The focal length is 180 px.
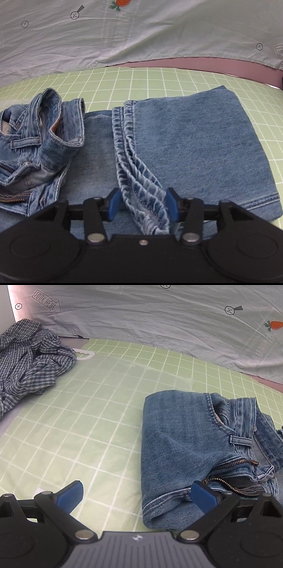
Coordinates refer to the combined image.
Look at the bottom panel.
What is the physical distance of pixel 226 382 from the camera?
1.387 ft

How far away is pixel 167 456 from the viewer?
0.21 metres

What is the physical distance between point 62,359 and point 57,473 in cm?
29.0

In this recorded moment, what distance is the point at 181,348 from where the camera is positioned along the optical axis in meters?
0.49

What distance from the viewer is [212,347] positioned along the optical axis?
1.517 feet

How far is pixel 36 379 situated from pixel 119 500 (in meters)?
0.29

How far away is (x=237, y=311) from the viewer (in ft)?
1.17

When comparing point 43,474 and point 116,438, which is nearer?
point 43,474

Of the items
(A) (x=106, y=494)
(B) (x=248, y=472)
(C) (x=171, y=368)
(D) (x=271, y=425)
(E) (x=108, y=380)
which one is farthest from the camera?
(C) (x=171, y=368)

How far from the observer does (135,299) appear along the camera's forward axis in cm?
43.2

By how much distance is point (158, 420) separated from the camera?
243 mm

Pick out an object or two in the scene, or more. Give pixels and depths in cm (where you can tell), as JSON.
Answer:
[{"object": "crumpled blue checked shirt", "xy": [6, 379], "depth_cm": 34.1}, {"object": "white hanger", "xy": [84, 355]}]

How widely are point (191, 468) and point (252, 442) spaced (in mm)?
147

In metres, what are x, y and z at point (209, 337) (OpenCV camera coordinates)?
(0.196, -0.263, 0.450)

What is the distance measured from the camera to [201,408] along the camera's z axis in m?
0.25

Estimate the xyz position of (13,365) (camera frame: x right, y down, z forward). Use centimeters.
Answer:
(-34.5, -17.7, 37.5)

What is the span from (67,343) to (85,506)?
20.44 inches

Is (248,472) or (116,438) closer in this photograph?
(248,472)
